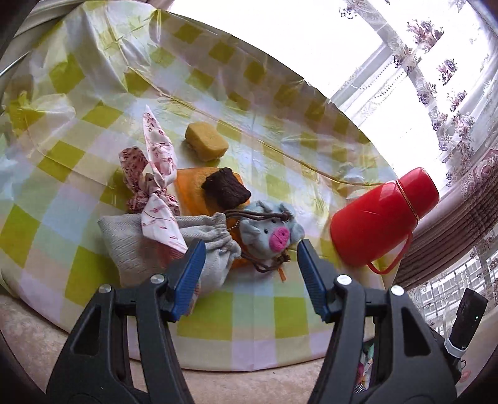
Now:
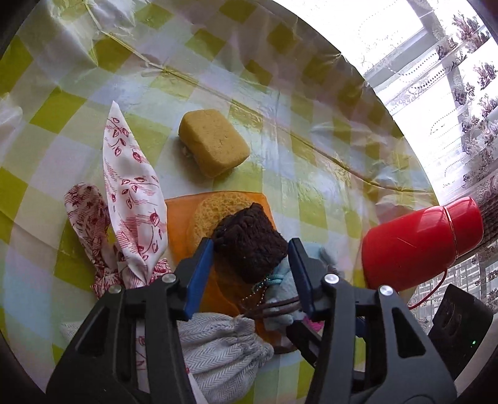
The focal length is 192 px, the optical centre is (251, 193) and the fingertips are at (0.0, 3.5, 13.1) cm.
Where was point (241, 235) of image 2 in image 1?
[220, 176]
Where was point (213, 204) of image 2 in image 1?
[204, 172]
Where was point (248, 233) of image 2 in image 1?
[224, 177]
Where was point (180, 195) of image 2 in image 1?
[186, 167]
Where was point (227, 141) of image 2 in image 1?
[214, 139]
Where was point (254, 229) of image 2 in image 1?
[227, 176]
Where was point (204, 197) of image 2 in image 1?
[200, 169]
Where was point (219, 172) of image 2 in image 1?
[210, 158]
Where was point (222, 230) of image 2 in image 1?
[209, 176]
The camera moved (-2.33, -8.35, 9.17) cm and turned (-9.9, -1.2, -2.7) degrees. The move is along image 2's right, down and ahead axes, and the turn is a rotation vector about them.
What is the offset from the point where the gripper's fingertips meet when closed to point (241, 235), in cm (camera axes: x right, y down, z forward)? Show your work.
Match in image 1: (220, 176)
Lens distortion: small
Corrected for the turn = (220, 176) rotated by (9.9, 1.2, 2.7) degrees = (225, 140)
Shift in y = 140 − 235 = -95 px
Pixels from centre = 140 − 193 = -53 px
Depth = (focal length × move down − pixels from centre × move ahead) ÷ shift = (192 × (-8.35) − (-53) × 9.17) ÷ (-95) = (-1603.2 − (-486.01)) ÷ (-95) = -1117.19 ÷ (-95) = 11.8 cm
Right of the camera = (x − centre x) × depth ÷ focal length = (241 − 251) × 11.8 ÷ 192 = -0.6 cm
Down from the camera = (y − centre y) × depth ÷ focal length = (235 − 193) × 11.8 ÷ 192 = 2.6 cm
From the fingertips = (right, down, depth) − fingertips = (-0.6, 2.6, 11.8) − (0.0, 3.5, 13.1) = (-0.6, -0.9, -1.3) cm
Between the fingers? maybe
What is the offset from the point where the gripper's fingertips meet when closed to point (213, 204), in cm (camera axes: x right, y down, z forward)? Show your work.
Match in image 1: (204, 172)
Lens distortion: small
Corrected for the turn = (204, 172) rotated by (9.9, 1.2, 2.7) degrees = (209, 135)
Shift in y = 135 − 204 = -69 px
Pixels from centre = 135 − 193 = -58 px
Depth = (focal length × move down − pixels from centre × move ahead) ÷ shift = (192 × (-8.35) − (-58) × 9.17) ÷ (-69) = (-1603.2 − (-531.86)) ÷ (-69) = -1071.34 ÷ (-69) = 15.5 cm
Right of the camera = (x − centre x) × depth ÷ focal length = (213 − 251) × 15.5 ÷ 192 = -3.1 cm
Down from the camera = (y − centre y) × depth ÷ focal length = (204 − 193) × 15.5 ÷ 192 = 0.9 cm
From the fingertips = (right, down, depth) − fingertips = (-3.1, 0.9, 15.5) − (0.0, 3.5, 13.1) = (-3.1, -2.6, 2.4) cm
Between the fingers? no
